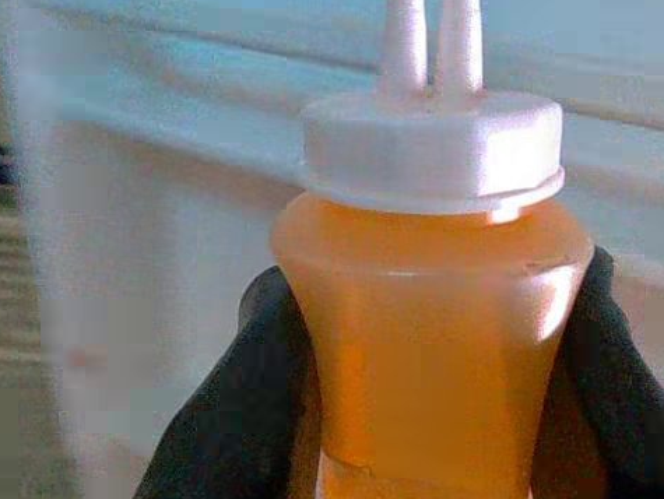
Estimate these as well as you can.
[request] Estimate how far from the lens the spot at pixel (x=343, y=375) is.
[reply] 7.2 cm
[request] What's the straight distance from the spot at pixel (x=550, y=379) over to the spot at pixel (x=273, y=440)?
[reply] 3.6 cm
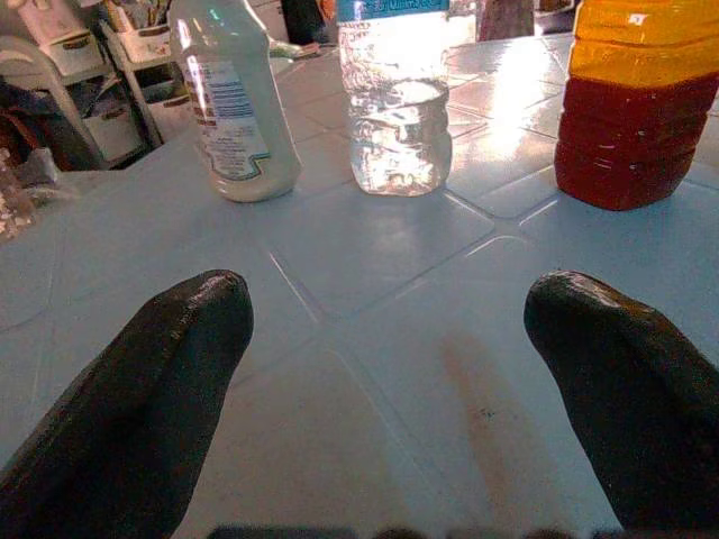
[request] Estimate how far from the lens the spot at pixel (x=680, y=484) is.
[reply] 6.2 cm
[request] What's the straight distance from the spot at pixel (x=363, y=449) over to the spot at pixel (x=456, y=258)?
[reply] 10.7 cm
